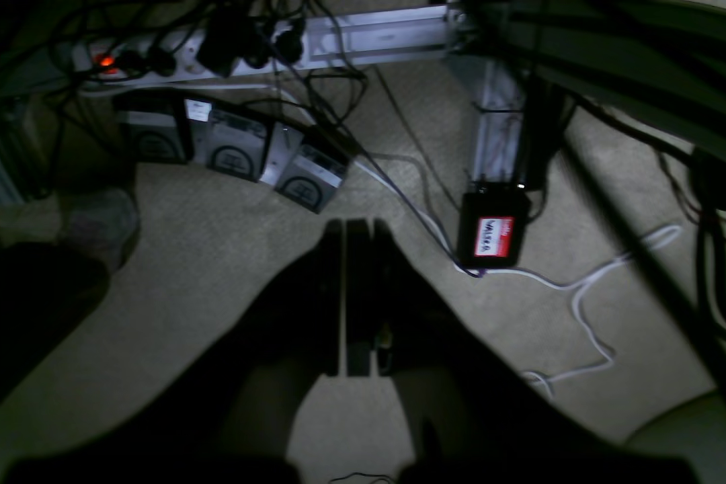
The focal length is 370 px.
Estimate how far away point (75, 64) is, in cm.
46.6
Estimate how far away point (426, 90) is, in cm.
55.4
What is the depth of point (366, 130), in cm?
59.2
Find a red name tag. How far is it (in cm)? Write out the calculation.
Pixel: (495, 231)
Edges: (476, 234), (511, 239)
Apparent size = √((511 - 476)² + (239 - 234)²) = 35 px
Physical size ≈ 5.8 cm
Depth = focal length · physical size / apparent size = 370 · 5.8 / 35 = 61.3 cm
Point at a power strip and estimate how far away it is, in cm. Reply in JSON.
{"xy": [183, 50], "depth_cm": 44.4}
